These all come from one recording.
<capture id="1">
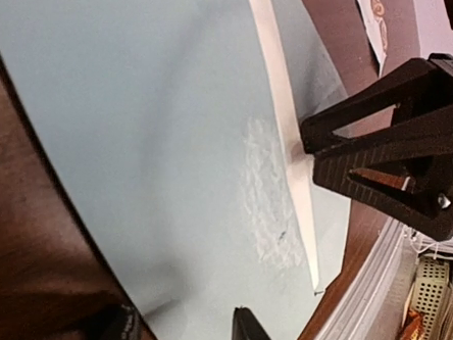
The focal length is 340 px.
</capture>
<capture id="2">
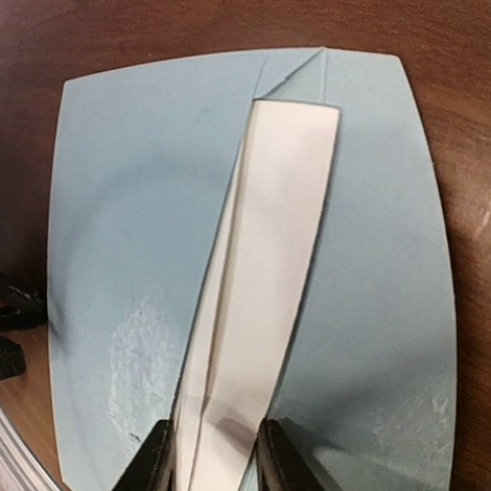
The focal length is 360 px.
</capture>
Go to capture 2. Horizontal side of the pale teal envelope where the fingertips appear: right
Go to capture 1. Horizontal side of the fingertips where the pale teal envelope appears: left
